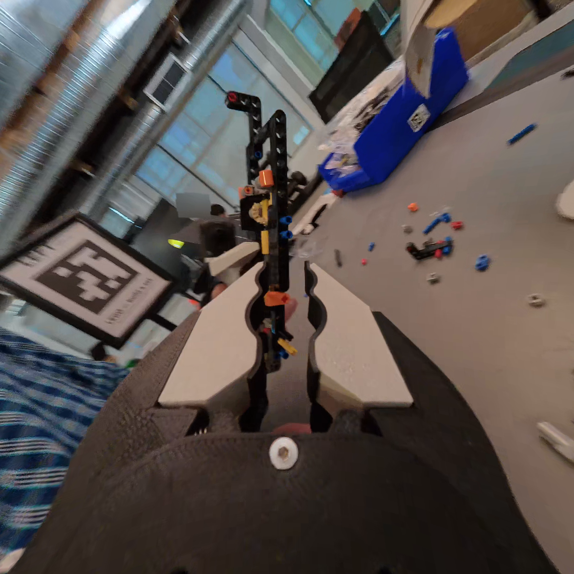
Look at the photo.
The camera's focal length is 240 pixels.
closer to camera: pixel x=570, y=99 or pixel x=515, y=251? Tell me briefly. I'd say pixel x=515, y=251.
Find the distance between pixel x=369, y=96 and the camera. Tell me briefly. I'd say 47.8cm.
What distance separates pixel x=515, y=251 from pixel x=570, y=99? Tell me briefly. The distance is about 20.3cm.
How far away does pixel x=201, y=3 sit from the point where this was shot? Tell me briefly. Approximately 376.6cm.
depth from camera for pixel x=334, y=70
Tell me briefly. Depth: 121.7cm.
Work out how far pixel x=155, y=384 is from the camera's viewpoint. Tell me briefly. I'd estimate 6.7cm.
